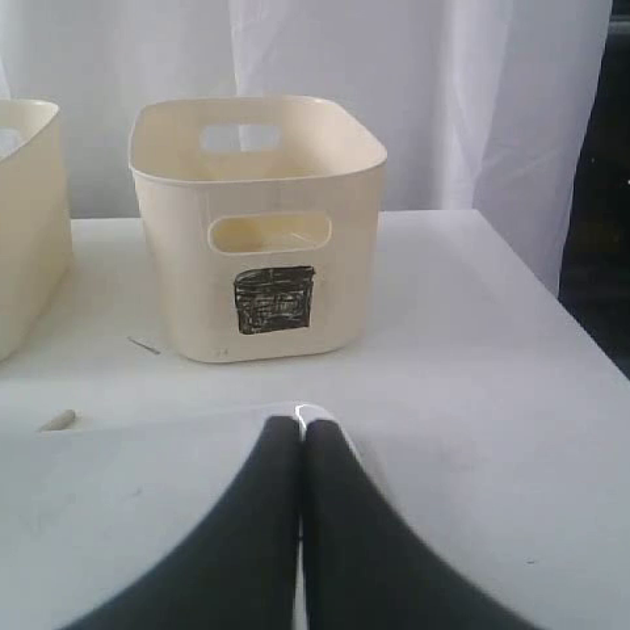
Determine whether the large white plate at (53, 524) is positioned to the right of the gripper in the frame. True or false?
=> False
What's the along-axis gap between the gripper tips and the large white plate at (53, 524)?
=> Around 17.4 cm forward.
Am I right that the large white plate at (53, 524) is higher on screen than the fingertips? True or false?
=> False.
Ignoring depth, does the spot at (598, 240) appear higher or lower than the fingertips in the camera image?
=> The spot at (598, 240) is higher in the camera image.
